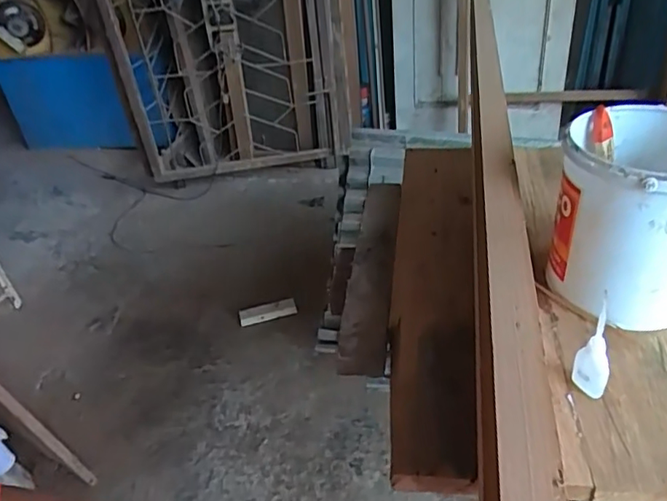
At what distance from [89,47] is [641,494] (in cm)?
259.5

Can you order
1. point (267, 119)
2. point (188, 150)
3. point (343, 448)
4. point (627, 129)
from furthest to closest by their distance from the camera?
1. point (188, 150)
2. point (267, 119)
3. point (343, 448)
4. point (627, 129)

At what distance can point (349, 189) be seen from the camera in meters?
1.928

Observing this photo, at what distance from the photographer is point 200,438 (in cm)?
166.7

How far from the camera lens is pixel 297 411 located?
168.2cm

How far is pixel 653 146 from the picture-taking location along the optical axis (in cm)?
66.0

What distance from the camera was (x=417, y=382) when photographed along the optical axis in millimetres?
577

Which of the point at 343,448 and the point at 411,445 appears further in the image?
the point at 343,448

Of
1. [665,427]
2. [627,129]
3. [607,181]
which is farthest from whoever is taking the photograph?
[627,129]

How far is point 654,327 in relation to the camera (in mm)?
608

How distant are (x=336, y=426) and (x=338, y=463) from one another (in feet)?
0.395

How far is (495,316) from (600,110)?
0.325 meters

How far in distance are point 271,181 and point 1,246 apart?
3.819 feet

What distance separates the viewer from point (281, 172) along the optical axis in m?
2.744

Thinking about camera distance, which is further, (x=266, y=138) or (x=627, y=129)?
(x=266, y=138)

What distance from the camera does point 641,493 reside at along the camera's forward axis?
456 millimetres

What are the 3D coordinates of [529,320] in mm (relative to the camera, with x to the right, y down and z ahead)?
(159, 57, 447)

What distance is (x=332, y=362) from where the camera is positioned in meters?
1.872

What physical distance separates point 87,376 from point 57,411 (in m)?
0.132

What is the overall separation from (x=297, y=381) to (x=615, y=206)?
4.672 ft

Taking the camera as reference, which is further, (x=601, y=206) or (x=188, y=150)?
(x=188, y=150)

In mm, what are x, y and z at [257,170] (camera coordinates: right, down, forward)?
(-360, -383, 2738)

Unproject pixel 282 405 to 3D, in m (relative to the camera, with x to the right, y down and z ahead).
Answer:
(-0.154, 0.470, 1.729)
